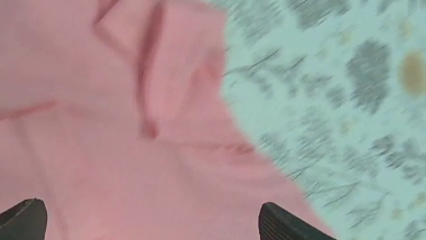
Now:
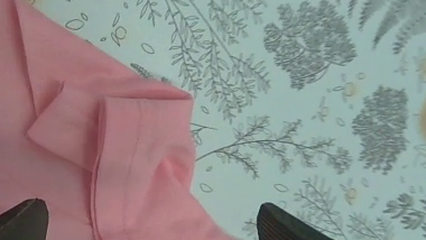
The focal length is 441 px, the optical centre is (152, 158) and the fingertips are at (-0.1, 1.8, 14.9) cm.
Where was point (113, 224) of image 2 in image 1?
[160, 113]
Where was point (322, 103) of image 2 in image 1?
[322, 45]
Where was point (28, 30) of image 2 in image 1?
out of view
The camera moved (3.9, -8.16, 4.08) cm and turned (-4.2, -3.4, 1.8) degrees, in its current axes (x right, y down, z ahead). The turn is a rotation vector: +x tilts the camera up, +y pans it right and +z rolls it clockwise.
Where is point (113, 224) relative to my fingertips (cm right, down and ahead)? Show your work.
Same point in image 1: (160, 113)
Lens distortion: small
Corrected for the turn = (160, 113) rotated by (4.2, 3.4, -1.8) degrees = (185, 79)
Parallax in y = 79 − 224 = -145 px
Pixels from centre = 79 − 158 = -79 px
Depth = (focal length × move down − pixels from centre × move ahead) ÷ parallax = (441 × (-8.16) − (-79) × 4.08) ÷ (-145) = (-3598.56 − (-322.32)) ÷ (-145) = -3276.24 ÷ (-145) = 22.6 cm
Right of the camera = (x − centre x) × depth ÷ focal length = (113 − 152) × 22.6 ÷ 441 = -2.0 cm
Down from the camera = (y − centre y) × depth ÷ focal length = (224 − 158) × 22.6 ÷ 441 = 3.4 cm
From the fingertips = (right, down, depth) − fingertips = (-2.0, 3.4, 22.6) − (-0.1, 1.8, 14.9) = (-1.9, 1.6, 7.7) cm
Between the fingers? no
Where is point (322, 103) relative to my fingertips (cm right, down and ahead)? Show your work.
Same point in image 1: (322, 45)
Lens distortion: small
Corrected for the turn = (322, 45) rotated by (4.2, 3.4, -1.8) degrees = (353, 0)
Parallax in y = 0 − 103 = -103 px
Pixels from centre = 0 − 158 = -158 px
Depth = (focal length × move down − pixels from centre × move ahead) ÷ parallax = (441 × (-8.16) − (-158) × 4.08) ÷ (-103) = (-3598.56 − (-644.64)) ÷ (-103) = -2953.92 ÷ (-103) = 28.7 cm
Right of the camera = (x − centre x) × depth ÷ focal length = (322 − 152) × 28.7 ÷ 441 = 11.1 cm
Down from the camera = (y − centre y) × depth ÷ focal length = (103 − 158) × 28.7 ÷ 441 = -3.6 cm
From the fingertips = (right, down, depth) − fingertips = (11.1, -3.6, 28.7) − (-0.1, 1.8, 14.9) = (11.2, -5.4, 13.8) cm
Between the fingers? no
